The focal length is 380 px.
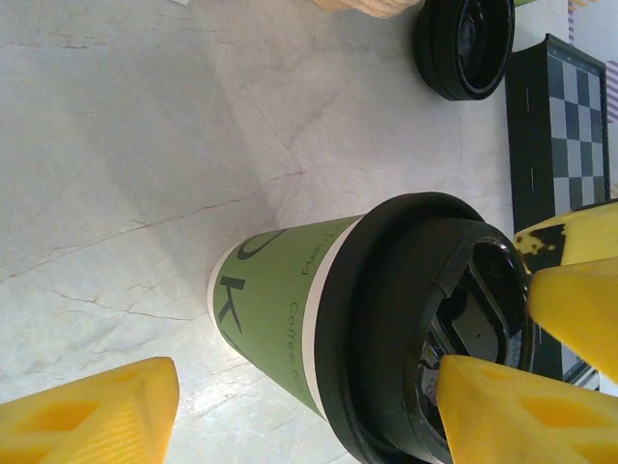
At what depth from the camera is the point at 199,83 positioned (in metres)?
0.192

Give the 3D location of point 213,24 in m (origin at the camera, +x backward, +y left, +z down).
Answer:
(-0.197, 0.047, -0.109)

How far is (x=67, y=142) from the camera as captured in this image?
0.157 m

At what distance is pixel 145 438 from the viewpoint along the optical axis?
76 millimetres

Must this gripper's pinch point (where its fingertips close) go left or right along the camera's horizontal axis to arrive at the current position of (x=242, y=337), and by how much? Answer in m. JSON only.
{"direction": "left", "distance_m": 0.025}

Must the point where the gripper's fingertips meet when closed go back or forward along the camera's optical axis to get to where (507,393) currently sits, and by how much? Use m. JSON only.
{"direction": "back", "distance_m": 0.023}

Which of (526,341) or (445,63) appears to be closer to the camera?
(526,341)

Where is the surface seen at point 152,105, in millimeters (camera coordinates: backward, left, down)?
(-178, 71, -60)

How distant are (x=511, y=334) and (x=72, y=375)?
0.552 ft

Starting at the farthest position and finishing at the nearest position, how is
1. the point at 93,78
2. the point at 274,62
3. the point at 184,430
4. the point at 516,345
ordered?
the point at 274,62 > the point at 184,430 > the point at 93,78 > the point at 516,345

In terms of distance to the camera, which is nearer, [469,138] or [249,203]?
[249,203]

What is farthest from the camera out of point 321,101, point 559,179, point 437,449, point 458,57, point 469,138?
point 559,179

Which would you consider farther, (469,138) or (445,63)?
(469,138)

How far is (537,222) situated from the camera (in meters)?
0.385

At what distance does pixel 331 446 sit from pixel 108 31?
26.2cm

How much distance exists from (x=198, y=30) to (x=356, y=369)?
181 millimetres

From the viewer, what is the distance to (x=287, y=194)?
225mm

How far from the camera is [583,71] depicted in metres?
0.425

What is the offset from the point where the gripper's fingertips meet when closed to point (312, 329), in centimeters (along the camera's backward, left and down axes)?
(-1.4, -0.2, -0.8)

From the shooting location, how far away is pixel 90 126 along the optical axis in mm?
162

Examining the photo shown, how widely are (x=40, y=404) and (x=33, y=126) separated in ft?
0.411

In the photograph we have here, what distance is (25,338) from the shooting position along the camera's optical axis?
148mm

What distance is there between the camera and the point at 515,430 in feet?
0.199

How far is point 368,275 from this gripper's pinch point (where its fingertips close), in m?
0.030

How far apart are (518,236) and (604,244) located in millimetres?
32

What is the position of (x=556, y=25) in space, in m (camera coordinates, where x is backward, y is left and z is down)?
(-0.486, -0.328, -0.268)

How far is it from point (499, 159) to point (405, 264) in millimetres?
348
